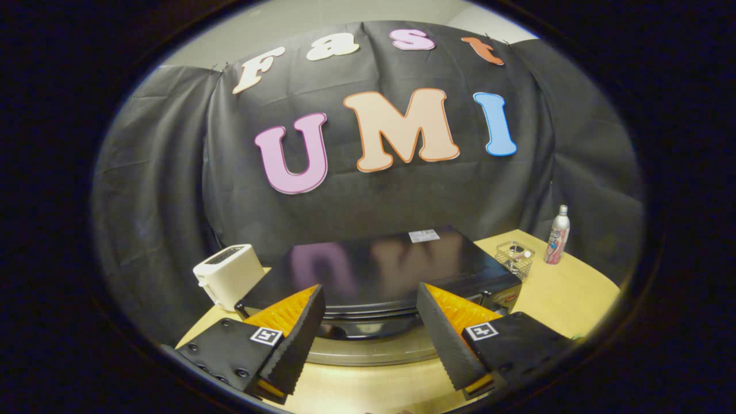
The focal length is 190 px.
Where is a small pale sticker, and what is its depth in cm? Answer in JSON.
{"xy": [423, 236], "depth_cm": 32.9}
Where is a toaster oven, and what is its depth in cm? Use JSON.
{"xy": [373, 269], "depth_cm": 23.4}
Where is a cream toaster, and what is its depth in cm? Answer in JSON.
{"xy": [225, 274], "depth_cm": 33.8}
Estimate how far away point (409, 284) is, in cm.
19.1
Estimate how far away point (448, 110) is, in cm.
54.7
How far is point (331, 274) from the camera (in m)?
0.233
